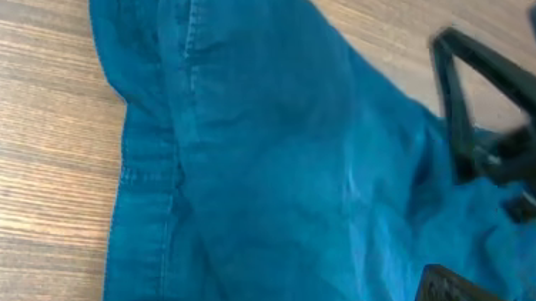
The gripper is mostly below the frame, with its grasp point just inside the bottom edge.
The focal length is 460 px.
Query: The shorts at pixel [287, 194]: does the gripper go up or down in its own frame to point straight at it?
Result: down
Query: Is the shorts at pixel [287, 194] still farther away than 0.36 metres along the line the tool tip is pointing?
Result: No
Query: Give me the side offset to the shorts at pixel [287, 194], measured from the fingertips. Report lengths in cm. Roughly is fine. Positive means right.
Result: 6
